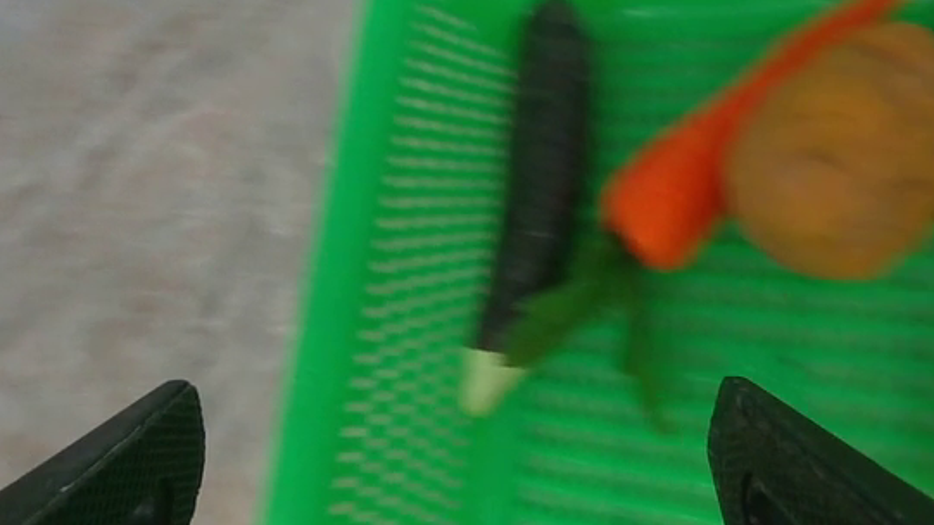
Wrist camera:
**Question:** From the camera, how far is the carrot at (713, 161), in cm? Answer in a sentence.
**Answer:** From the look of it, the carrot at (713, 161) is 23.3 cm from the camera.

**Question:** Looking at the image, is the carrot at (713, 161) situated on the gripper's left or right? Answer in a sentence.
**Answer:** The carrot at (713, 161) is positioned to the gripper's right.

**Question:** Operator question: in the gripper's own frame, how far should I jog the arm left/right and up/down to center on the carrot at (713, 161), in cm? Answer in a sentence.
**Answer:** In the gripper frame, pointing the fingers straight at the carrot at (713, 161) calls for a shift of 9.0 cm to the right and 2.6 cm down.

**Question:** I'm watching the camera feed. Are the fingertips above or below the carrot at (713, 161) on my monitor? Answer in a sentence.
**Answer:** In the image, the fingertips are below the carrot at (713, 161).

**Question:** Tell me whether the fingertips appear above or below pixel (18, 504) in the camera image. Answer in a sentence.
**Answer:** In the camera image, the fingertips are above pixel (18, 504).

